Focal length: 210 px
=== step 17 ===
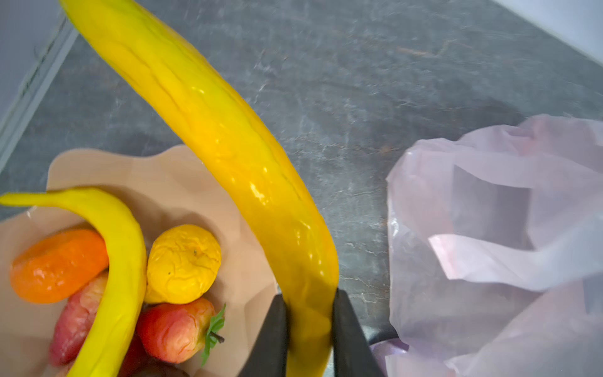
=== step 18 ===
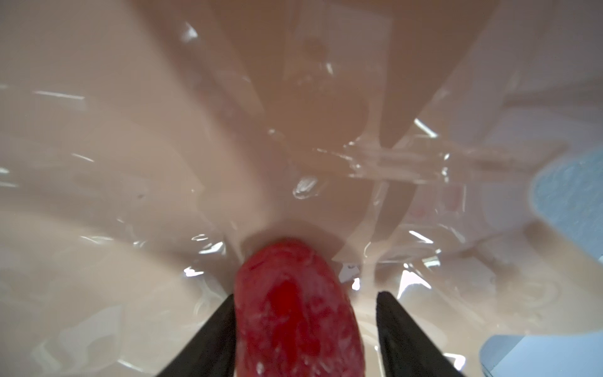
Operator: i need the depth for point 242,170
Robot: About 0.07 m from the camera.
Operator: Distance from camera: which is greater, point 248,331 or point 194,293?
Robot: I think point 194,293.
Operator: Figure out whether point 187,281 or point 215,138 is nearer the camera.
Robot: I'd say point 215,138.
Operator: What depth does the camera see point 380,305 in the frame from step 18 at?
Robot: I'd say 0.09 m.
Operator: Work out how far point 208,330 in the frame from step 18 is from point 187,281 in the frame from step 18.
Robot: Roughly 0.03 m.
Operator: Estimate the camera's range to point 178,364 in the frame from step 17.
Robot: The camera is 0.20 m from point 178,364 in the frame from step 17.
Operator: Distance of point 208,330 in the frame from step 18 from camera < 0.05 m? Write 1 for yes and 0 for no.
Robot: 0
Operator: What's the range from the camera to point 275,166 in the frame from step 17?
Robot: That's 0.08 m.
